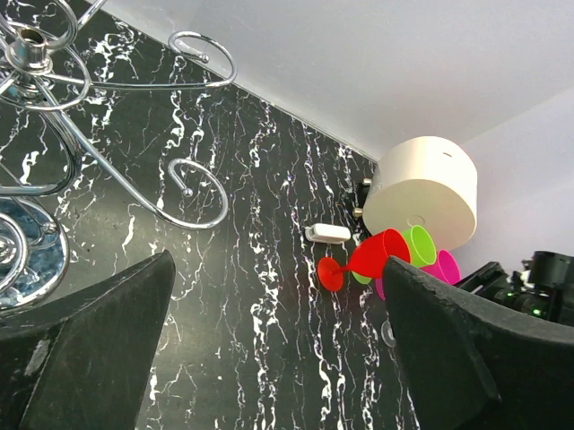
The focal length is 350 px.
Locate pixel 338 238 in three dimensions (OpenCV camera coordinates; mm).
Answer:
(124, 46, 754)

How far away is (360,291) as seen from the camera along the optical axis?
30.62 inches

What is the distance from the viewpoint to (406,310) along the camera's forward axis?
0.119 m

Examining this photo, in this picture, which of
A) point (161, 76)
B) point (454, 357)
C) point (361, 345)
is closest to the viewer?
point (454, 357)

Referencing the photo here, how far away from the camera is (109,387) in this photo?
0.316ft

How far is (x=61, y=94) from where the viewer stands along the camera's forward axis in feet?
1.705

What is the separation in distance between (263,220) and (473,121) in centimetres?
67.9

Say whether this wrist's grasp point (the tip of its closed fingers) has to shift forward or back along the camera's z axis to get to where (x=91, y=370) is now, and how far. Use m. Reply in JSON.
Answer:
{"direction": "back", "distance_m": 0.062}

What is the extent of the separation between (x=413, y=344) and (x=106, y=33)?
71.6 cm

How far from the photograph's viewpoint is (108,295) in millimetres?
98

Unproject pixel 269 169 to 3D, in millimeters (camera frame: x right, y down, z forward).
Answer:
(-23, -101, 746)

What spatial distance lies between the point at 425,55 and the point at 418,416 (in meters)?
0.840

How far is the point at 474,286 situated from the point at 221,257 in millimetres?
439

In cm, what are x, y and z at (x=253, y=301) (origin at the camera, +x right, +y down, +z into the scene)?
(-4.6, 14.2, 59.3)

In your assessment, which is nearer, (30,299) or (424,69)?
(30,299)

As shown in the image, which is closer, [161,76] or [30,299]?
[30,299]

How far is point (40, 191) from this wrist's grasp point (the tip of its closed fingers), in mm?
237

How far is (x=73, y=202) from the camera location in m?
0.473

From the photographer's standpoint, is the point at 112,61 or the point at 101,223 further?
the point at 112,61

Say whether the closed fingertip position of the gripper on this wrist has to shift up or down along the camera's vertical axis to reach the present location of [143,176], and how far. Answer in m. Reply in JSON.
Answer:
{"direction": "up", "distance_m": 0.083}

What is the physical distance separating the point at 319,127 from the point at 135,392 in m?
0.881

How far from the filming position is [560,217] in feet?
2.549

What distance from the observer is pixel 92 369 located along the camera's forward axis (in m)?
0.088

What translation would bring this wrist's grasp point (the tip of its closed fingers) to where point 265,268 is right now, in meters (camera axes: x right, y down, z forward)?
(-0.026, 0.073, 0.487)

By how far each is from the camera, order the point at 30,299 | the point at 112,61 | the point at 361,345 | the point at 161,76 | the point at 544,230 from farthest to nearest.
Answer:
the point at 544,230, the point at 361,345, the point at 161,76, the point at 112,61, the point at 30,299

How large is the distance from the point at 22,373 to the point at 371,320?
0.768 meters

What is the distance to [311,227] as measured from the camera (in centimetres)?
72.6
